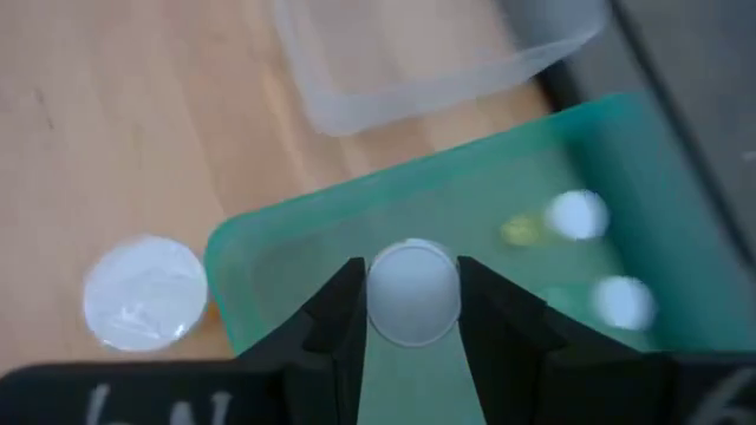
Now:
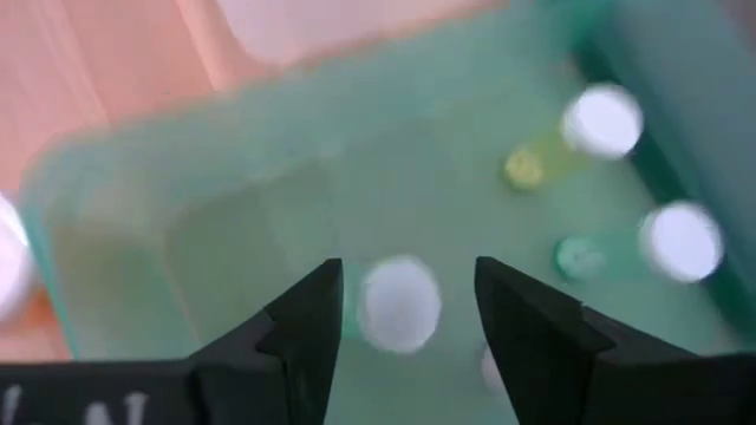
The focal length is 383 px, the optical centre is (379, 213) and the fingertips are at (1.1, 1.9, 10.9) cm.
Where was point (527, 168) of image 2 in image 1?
[524, 229]
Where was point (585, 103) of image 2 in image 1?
[562, 200]
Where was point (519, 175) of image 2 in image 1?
[515, 234]
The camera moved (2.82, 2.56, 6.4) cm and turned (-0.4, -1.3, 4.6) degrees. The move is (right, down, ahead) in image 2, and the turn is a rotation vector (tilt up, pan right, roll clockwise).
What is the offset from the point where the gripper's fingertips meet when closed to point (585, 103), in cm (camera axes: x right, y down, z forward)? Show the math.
In image 1: (562, 200)
Lens distortion: small
With the camera's turn undone = (562, 200) rotated by (0.4, 1.3, -4.6) degrees = (571, 182)
Disparity in y = 182 - 103 = 79 px
Pixels from centre = 182 - 213 = -31 px
Depth = (focal length * move down - pixels from centre * move ahead) / disparity = (383 * 2.56 - (-31) * 6.4) / 79 = (980.48 - (-198.4)) / 79 = 1178.88 / 79 = 14.9 cm
Right of the camera = (x - centre x) * depth / focal length = (585 - 379) * 14.9 / 383 = 8.0 cm
Down from the camera = (y - centre y) * depth / focal length = (103 - 213) * 14.9 / 383 = -4.3 cm
Offset = (right, down, depth) - fingertips = (8.0, -4.3, 14.9) - (1.1, 1.9, 10.9) = (6.9, -6.2, 4.0) cm
Is that point where the fingertips would close? no
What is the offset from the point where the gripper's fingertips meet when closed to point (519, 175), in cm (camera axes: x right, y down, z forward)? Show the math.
In image 1: (515, 234)
Lens distortion: small
With the camera's turn undone = (515, 234) rotated by (0.4, 1.3, -4.6) degrees = (526, 220)
Disparity in y = 220 - 175 = 45 px
Pixels from centre = 220 - 213 = 7 px
Depth = (focal length * move down - pixels from centre * move ahead) / disparity = (383 * 2.56 - 7 * 6.4) / 45 = (980.48 - 44.8) / 45 = 935.68 / 45 = 20.8 cm
Right of the camera = (x - centre x) * depth / focal length = (519 - 379) * 20.8 / 383 = 7.6 cm
Down from the camera = (y - centre y) * depth / focal length = (175 - 213) * 20.8 / 383 = -2.1 cm
Offset = (right, down, depth) - fingertips = (7.6, -2.1, 20.8) - (1.1, 1.9, 10.9) = (6.5, -4.0, 9.9) cm
Is that point where the fingertips would close? no
